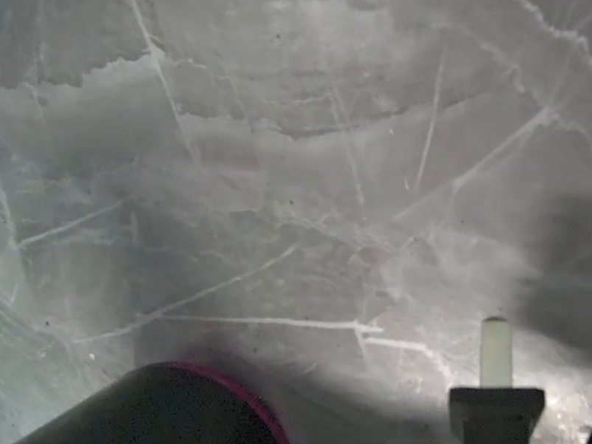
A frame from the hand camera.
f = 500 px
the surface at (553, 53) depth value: 9.7 cm
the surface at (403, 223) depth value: 12.7 cm
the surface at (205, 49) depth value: 15.9 cm
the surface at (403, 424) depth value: 13.8 cm
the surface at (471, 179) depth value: 11.3 cm
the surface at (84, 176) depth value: 20.3 cm
